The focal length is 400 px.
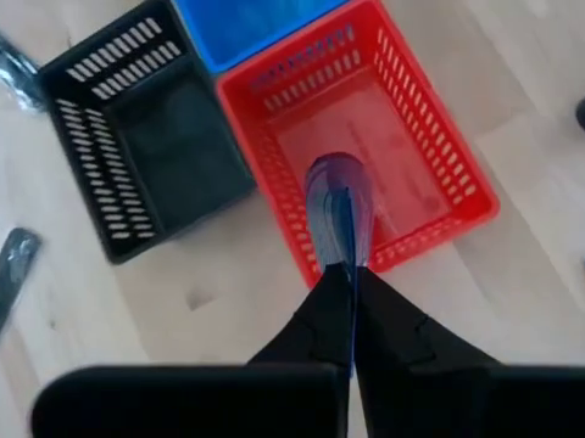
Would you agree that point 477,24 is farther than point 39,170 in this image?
No

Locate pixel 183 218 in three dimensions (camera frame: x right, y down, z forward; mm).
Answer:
(-82, 0, 302)

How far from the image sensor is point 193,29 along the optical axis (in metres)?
0.258

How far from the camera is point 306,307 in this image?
0.079 m

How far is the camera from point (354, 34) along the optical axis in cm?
25.2

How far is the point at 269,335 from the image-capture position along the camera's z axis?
11.03 inches

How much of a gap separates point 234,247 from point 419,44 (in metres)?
0.199

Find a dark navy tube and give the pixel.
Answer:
[338, 209]

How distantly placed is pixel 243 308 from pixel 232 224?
62mm

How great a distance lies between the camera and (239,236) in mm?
294

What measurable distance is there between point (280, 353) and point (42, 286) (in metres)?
0.335

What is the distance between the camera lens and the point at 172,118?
0.316 m

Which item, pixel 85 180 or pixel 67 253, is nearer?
pixel 85 180

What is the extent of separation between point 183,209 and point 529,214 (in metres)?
0.243

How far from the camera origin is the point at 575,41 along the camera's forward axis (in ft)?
0.829

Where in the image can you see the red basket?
(438, 145)

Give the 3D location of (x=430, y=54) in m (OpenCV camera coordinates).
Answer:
(0.099, -0.118, 0.276)

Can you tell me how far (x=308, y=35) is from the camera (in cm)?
24.0
